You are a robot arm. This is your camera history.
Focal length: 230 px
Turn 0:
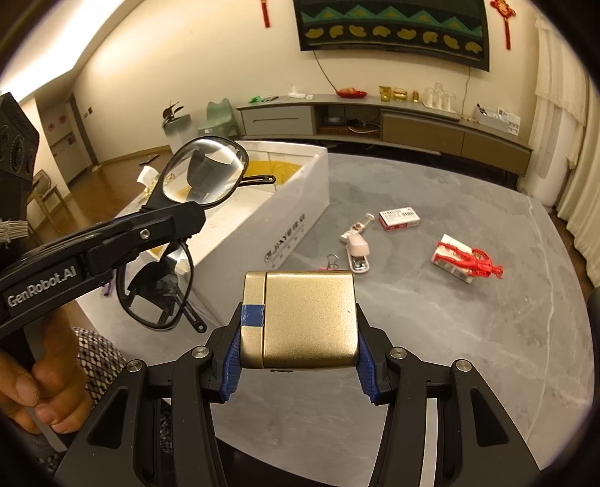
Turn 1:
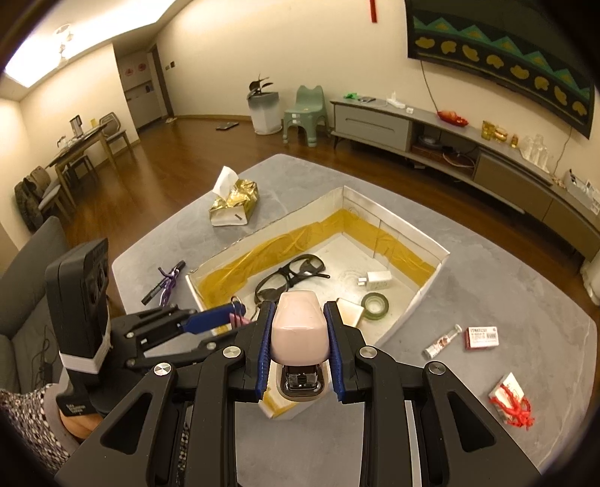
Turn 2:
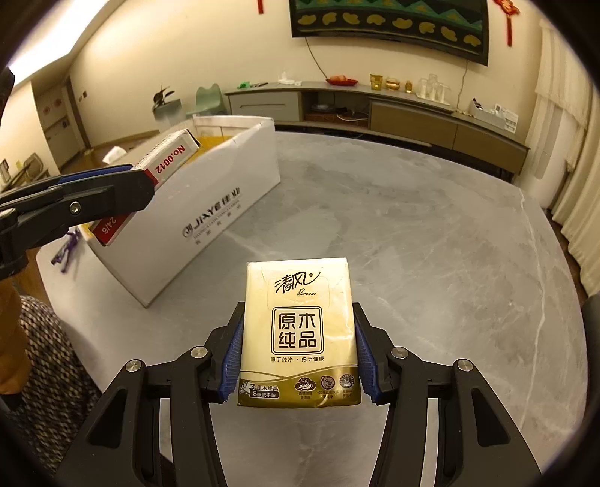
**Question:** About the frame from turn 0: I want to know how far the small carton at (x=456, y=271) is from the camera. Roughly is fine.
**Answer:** Approximately 11 inches.

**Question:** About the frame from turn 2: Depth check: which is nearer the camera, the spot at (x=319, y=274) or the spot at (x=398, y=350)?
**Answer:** I'd say the spot at (x=398, y=350).

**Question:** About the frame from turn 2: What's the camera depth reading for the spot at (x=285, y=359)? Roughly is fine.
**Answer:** Approximately 4 inches.

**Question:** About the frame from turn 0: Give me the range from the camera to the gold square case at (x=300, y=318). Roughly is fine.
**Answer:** About 4 inches.

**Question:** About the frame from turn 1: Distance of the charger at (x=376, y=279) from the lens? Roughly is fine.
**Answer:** I'd say 15 inches.

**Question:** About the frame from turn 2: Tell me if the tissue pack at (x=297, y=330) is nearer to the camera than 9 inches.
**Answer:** yes

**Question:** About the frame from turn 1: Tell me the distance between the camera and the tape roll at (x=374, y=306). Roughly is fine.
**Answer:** Approximately 14 inches.

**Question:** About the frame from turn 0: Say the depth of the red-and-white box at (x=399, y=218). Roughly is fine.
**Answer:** Depth: 15 inches.

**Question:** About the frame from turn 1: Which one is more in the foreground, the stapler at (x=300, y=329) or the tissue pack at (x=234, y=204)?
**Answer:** It's the stapler.

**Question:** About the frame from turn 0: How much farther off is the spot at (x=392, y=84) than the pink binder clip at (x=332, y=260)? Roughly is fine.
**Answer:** Something like 38 inches.

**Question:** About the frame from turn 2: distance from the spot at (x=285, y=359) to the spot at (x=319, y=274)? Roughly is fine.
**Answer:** Looks like 2 inches.

